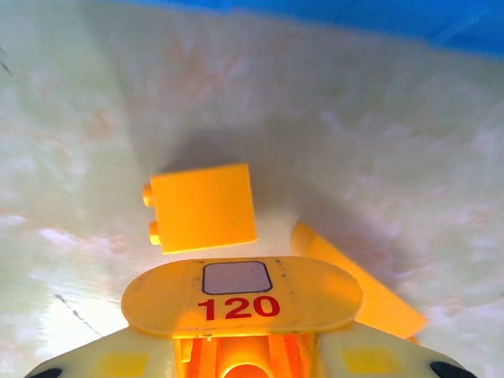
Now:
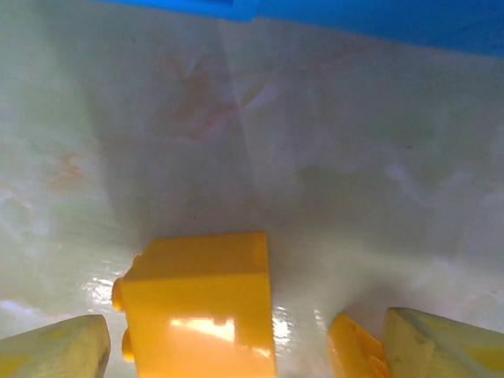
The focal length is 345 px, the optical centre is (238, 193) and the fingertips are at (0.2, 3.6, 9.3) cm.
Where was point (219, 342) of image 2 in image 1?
[217, 218]
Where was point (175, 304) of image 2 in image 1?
[188, 192]
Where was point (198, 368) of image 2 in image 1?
[204, 239]
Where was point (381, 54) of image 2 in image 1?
[314, 35]
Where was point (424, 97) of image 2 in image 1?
[342, 64]
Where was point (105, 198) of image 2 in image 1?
[127, 143]
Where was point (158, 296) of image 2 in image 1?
[176, 187]
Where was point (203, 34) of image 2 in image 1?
[196, 26]
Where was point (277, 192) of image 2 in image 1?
[250, 135]
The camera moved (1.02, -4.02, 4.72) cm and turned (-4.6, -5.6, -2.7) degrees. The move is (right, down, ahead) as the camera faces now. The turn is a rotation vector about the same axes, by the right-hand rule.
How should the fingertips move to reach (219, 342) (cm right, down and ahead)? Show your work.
Same point in image 1: (217, 218)
Lens distortion: small
Corrected for the turn = (217, 218) rotated by (4.6, 5.6, 2.7) degrees = (250, 190)
Parallax in y = 190 − 342 = -152 px
Pixels from centre = 190 − 193 = -3 px
Depth = (focal length × move down − pixels from centre × move ahead) ÷ parallax = (345 × (-4.02) − (-3) × 4.72) ÷ (-152) = (-1386.9 − (-14.16)) ÷ (-152) = -1372.74 ÷ (-152) = 9.0 cm
Right of the camera = (x − centre x) × depth ÷ focal length = (219 − 238) × 9.0 ÷ 345 = -0.5 cm
Down from the camera = (y − centre y) × depth ÷ focal length = (342 − 193) × 9.0 ÷ 345 = 3.9 cm
Offset = (right, down, depth) − fingertips = (-0.5, 3.9, 9.0) − (0.2, 3.6, 9.3) = (-0.7, 0.3, -0.3) cm
Is that point where the fingertips would close? yes
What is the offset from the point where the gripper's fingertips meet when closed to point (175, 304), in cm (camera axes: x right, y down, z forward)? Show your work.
Same point in image 1: (188, 192)
Lens distortion: small
Corrected for the turn = (188, 192) rotated by (4.6, 5.6, 2.7) degrees = (223, 163)
Parallax in y = 163 − 304 = -141 px
Pixels from centre = 163 − 193 = -30 px
Depth = (focal length × move down − pixels from centre × move ahead) ÷ parallax = (345 × (-4.02) − (-30) × 4.72) ÷ (-141) = (-1386.9 − (-141.6)) ÷ (-141) = -1245.3 ÷ (-141) = 8.8 cm
Right of the camera = (x − centre x) × depth ÷ focal length = (175 − 238) × 8.8 ÷ 345 = -1.6 cm
Down from the camera = (y − centre y) × depth ÷ focal length = (304 − 193) × 8.8 ÷ 345 = 2.8 cm
Offset = (right, down, depth) − fingertips = (-1.6, 2.8, 8.8) − (0.2, 3.6, 9.3) = (-1.8, -0.8, -0.5) cm
Is that point where the fingertips would close? yes
